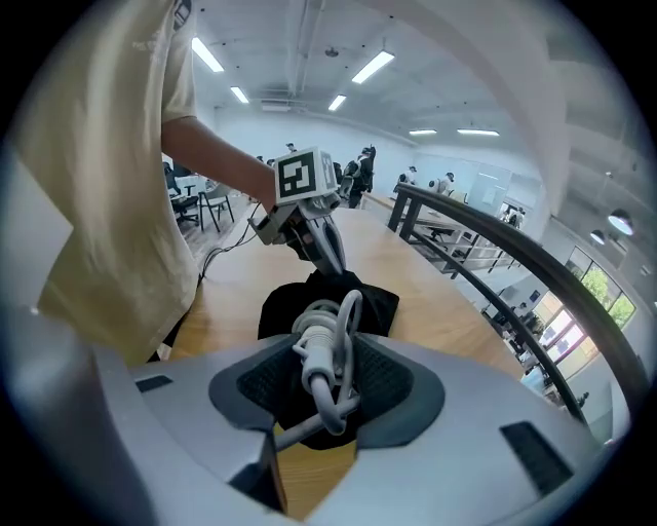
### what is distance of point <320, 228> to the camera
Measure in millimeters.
221 mm

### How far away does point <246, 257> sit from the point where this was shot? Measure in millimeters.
453 mm

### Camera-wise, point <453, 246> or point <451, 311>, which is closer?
point <451, 311>

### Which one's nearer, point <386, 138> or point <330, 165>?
point <330, 165>

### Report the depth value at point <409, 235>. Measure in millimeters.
875 mm

